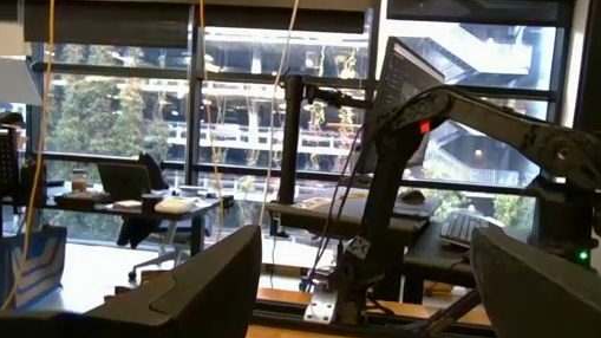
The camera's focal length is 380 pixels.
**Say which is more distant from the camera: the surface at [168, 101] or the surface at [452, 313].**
The surface at [168, 101].

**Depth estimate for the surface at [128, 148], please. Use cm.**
About 355 cm.

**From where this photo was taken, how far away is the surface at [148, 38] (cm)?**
About 346 cm.

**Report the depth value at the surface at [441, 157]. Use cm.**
About 326 cm.

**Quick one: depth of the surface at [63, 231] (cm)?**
About 283 cm.

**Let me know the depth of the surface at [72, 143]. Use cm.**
About 358 cm.

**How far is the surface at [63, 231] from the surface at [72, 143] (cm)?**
About 108 cm.

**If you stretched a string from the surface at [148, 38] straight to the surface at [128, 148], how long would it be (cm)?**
About 99 cm.

